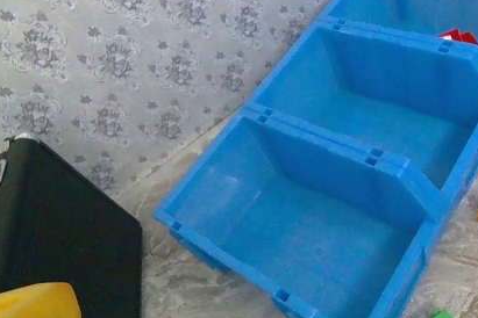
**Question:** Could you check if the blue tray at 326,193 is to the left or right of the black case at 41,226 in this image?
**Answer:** Right.

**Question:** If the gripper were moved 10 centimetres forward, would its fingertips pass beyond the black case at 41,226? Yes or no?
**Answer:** No.

